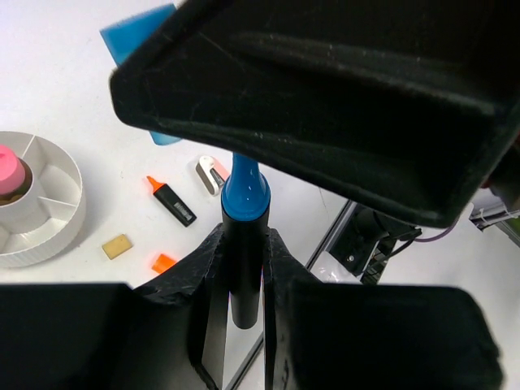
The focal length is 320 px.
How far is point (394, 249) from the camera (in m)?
0.639
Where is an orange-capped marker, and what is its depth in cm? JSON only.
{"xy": [161, 260], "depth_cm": 46.3}
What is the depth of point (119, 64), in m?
0.073
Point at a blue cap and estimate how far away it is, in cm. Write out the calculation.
Location: (246, 192)
Edges: (225, 183), (270, 196)
Span in pixels = √((270 - 225)² + (196 - 183)²) = 47 px
Physical span ≈ 1.6 cm
Distance from the camera = focal length × physical span / span in pixels = 320 × 1.6 / 47 = 10.9 cm
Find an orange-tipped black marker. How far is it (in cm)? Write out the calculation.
Location: (163, 192)
Edges: (147, 176), (192, 222)
Span in pixels = √((192 - 147)² + (222 - 176)²) = 64 px
Physical span ≈ 10.1 cm
Distance from the camera = focal length × physical span / span in pixels = 320 × 10.1 / 64 = 50.5 cm
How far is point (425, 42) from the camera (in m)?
0.057
